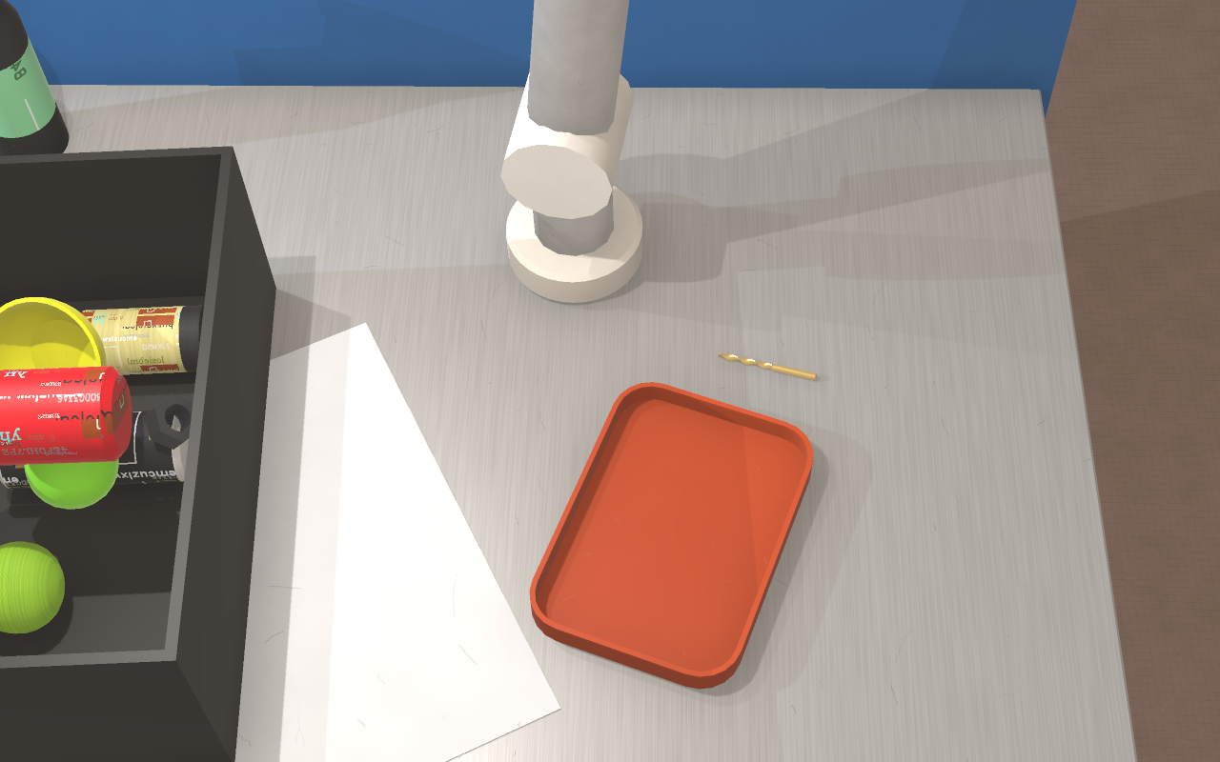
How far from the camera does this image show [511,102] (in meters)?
1.495

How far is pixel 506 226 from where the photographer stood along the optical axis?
1.381 metres

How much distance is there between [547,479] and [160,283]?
35.0cm

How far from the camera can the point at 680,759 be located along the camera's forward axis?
1166 millimetres

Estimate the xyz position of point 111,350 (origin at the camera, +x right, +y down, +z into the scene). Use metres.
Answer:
(-0.373, -0.022, 1.306)

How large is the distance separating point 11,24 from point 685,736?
75.5 cm

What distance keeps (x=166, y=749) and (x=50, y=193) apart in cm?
41.8

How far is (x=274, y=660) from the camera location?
3.975 ft

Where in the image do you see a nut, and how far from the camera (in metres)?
[160,425], 1.228 metres

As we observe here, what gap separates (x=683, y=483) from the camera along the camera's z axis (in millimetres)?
1280

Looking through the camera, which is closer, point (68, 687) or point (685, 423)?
point (68, 687)

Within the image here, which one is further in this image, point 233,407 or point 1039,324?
point 1039,324

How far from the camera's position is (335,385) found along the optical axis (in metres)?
1.338

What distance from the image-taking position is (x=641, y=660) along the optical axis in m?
1.187

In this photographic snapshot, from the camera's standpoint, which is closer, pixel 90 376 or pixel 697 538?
pixel 90 376

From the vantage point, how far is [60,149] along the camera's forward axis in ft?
4.825

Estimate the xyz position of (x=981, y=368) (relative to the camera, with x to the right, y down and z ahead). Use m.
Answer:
(0.284, -0.010, 1.333)

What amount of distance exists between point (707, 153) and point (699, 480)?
1.042 ft

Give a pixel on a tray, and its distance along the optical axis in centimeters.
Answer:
(673, 534), 125.6 centimeters
